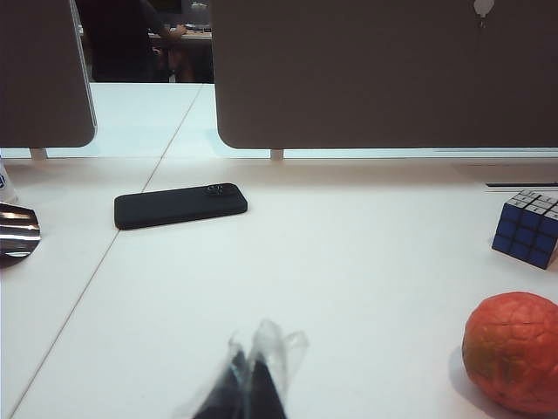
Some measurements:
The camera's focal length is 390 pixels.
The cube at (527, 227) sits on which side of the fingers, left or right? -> Right, that's it.
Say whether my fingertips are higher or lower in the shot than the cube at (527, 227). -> In the shot, the fingertips appear lower than the cube at (527, 227).
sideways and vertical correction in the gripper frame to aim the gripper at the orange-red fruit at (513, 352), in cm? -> Move 14.5 cm to the right and 11.1 cm down.
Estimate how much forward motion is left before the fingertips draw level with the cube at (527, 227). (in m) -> 0.295 m in the pointing direction.
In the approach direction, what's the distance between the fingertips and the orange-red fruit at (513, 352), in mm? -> It's 105 mm.
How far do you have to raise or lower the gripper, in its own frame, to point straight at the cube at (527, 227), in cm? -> In the gripper's own frame, the vertical correction needed to align with the cube at (527, 227) is 13.9 cm down.
